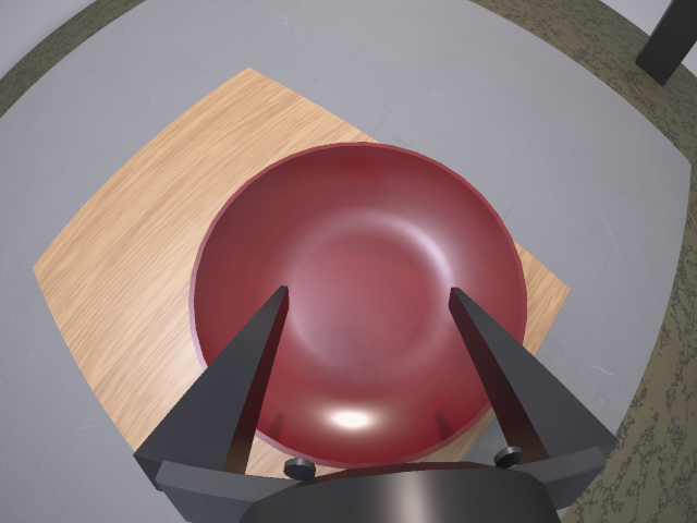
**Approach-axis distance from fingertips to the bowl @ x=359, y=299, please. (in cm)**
3.6

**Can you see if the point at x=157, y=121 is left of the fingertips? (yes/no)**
yes

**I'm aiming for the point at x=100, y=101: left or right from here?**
left

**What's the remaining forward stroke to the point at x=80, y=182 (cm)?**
10.6

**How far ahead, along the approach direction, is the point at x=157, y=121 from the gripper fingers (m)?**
0.144

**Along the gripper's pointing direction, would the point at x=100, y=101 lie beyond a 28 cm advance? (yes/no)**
no

